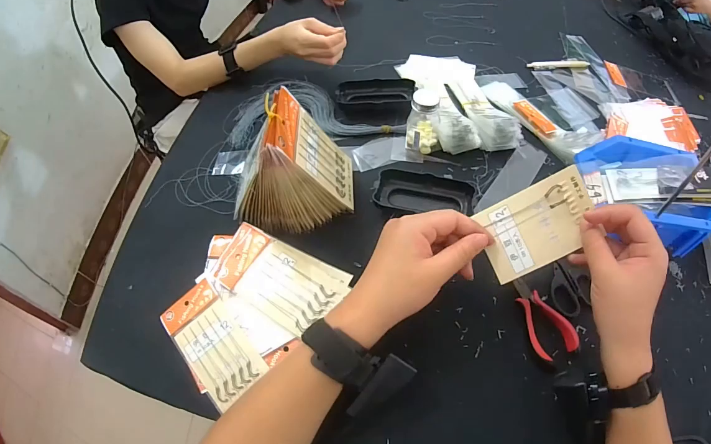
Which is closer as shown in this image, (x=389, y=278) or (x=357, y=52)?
(x=389, y=278)

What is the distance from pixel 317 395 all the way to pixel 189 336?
0.528ft

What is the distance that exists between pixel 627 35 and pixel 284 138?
2.693 ft

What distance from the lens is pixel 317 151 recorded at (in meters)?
0.378

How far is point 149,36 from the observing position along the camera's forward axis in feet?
1.754

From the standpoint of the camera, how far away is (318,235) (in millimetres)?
424

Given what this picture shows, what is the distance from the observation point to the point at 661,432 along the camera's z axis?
0.212 meters

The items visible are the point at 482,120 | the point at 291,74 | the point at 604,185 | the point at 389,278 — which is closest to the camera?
the point at 389,278

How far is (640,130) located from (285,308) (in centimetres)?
56.9

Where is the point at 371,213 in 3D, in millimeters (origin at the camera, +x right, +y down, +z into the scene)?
(18, -10, 426)

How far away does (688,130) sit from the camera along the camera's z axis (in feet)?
1.506

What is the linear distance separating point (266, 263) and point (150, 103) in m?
0.621

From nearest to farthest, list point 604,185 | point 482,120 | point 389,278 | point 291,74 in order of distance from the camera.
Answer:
point 389,278, point 604,185, point 482,120, point 291,74

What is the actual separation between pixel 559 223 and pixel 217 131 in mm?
452

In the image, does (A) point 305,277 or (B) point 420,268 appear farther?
(A) point 305,277

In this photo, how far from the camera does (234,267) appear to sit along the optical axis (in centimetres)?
38.9

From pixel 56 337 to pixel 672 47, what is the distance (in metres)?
1.955

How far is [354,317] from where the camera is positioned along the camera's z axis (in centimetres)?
29.3

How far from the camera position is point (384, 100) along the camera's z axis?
1.651 feet

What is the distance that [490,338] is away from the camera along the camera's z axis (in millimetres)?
345

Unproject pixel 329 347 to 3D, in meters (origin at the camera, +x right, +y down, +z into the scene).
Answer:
(-0.021, 0.096, 0.283)

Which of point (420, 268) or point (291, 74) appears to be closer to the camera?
point (420, 268)

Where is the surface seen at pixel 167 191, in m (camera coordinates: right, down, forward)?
(-0.253, -0.044, 0.471)
